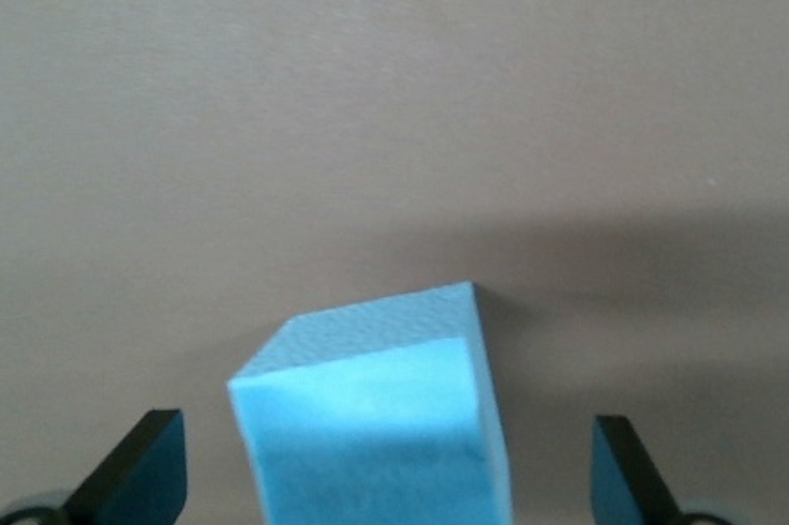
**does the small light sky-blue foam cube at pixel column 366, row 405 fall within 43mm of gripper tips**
Yes.

